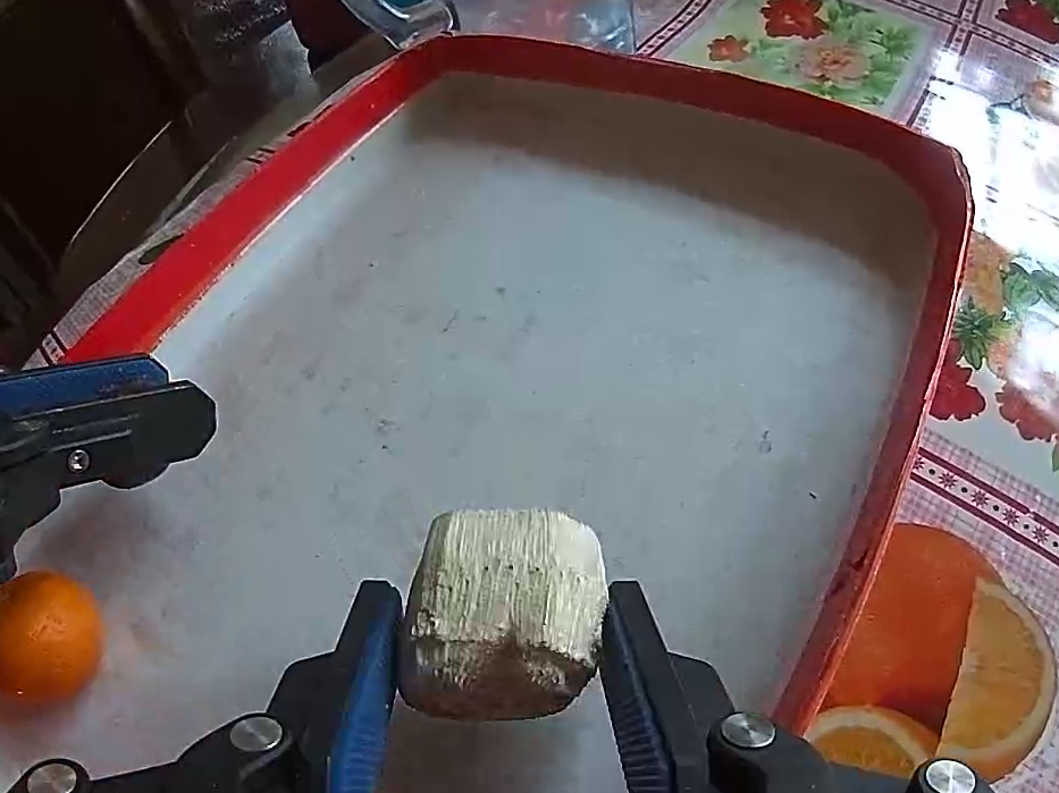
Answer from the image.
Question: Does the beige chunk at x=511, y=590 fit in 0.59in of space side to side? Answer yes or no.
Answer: No.

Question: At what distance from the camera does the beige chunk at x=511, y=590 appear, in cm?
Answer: It's 10.6cm away.

